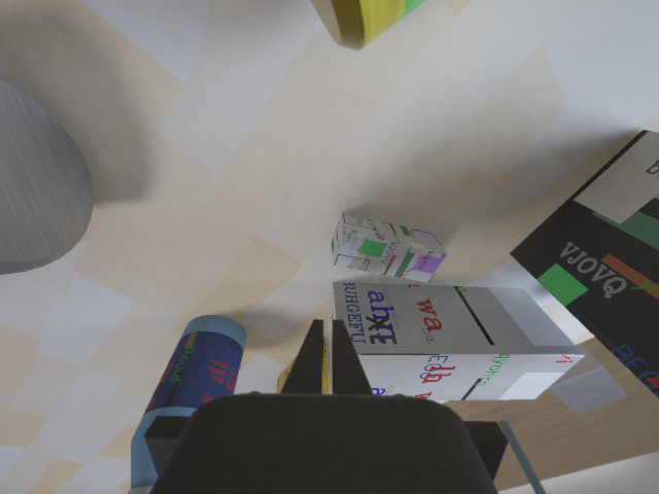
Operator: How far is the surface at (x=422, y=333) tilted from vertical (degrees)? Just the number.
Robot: 0
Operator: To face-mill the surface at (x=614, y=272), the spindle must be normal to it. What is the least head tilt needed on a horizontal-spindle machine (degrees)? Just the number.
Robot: 0
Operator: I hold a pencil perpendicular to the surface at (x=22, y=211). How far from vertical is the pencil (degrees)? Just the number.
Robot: 90
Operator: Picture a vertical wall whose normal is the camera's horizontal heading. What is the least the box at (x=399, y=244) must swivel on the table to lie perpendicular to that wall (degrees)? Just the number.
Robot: 70
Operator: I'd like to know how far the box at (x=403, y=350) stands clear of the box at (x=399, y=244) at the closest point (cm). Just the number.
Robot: 2.2
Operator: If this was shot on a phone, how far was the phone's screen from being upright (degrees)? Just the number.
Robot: 54
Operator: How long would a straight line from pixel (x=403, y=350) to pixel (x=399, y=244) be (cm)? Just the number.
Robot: 5.9
